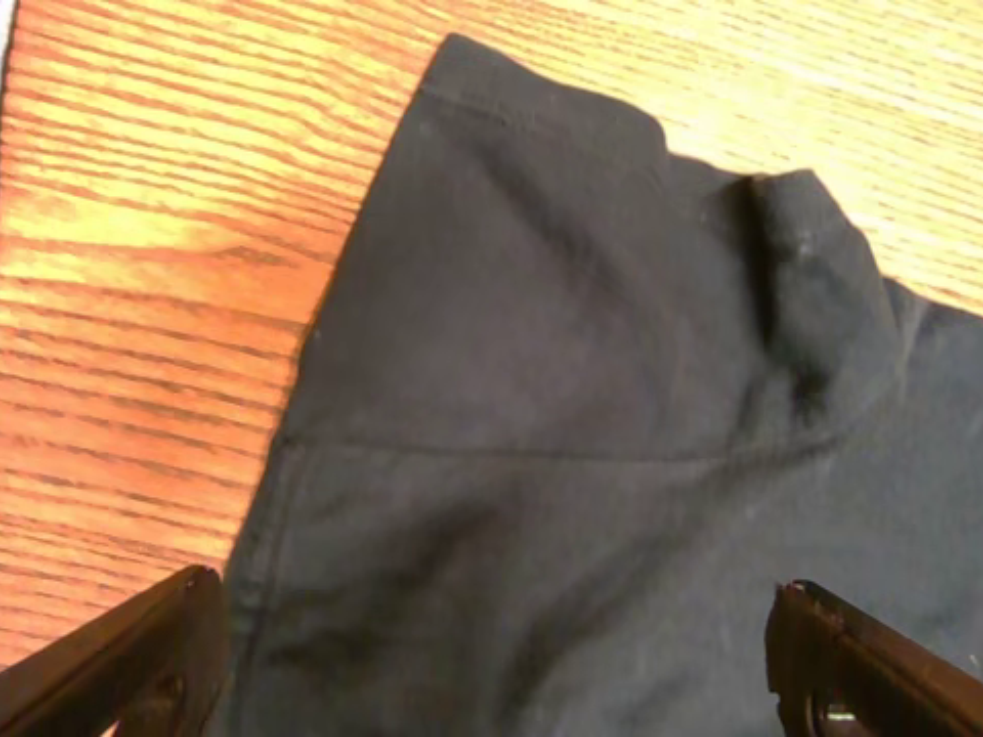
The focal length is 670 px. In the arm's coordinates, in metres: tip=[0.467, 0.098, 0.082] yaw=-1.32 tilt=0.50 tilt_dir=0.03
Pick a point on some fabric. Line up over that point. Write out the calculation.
Fabric: at (635, 418)
Going straight down, the gripper lands at: (462, 504)
Error right in the image ~ 0.048 m
Error up in the image ~ 0.023 m
Image right, in the arm's axes = (cos(yaw), sin(yaw)) = (cos(-1.32), sin(-1.32)) = (0.248, -0.969)
Image up, in the arm's axes = (-sin(yaw), cos(yaw)) = (0.969, 0.248)
Move = error right * image right + error up * image up = 0.048 * (0.248, -0.969) + 0.023 * (0.969, 0.248) = (0.034, -0.041) m
Goal = tip + move = (0.467, 0.098) + (0.034, -0.041) = (0.501, 0.057) m
Length of the move = sqrt(0.034**2 + (-0.041)**2) = 0.053 m
Lined up before moving (within 0.02 m)? 0.053 >= 0.02, so no
